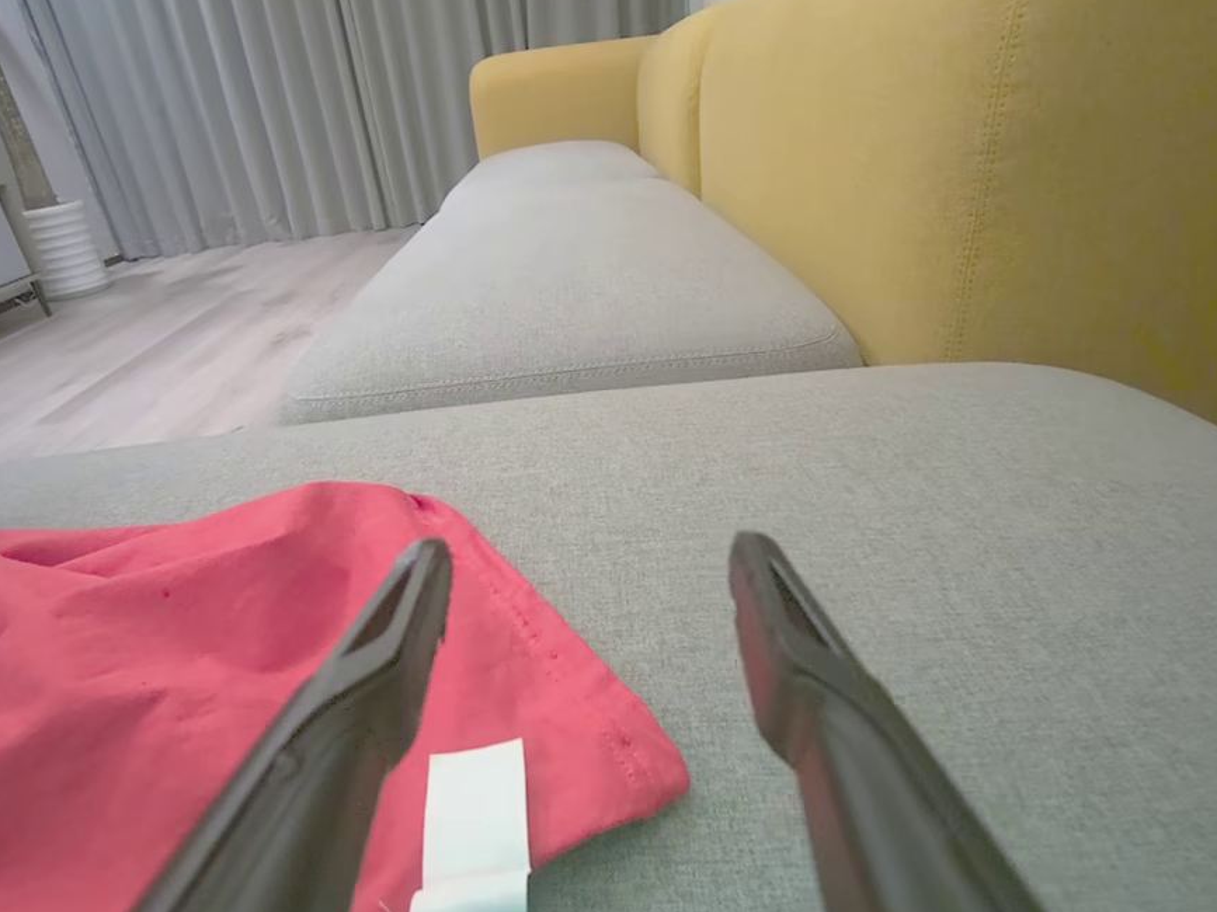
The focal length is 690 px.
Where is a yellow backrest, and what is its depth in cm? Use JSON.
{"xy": [1028, 152], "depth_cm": 47.1}
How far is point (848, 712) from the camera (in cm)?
7.5
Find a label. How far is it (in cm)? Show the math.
Position in the image: (473, 811)
Edge pixels: (423, 844), (528, 844)
Size in the image = 528 - 423 = 105 px
Actual size ~ 2.5 cm
Distance from the camera = focal length * actual size / size in the image = 690 * 2.5 / 105 = 16.4 cm
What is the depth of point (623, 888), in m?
0.17
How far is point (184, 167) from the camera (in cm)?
342.3
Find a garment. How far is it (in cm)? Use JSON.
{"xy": [32, 671], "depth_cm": 19.4}
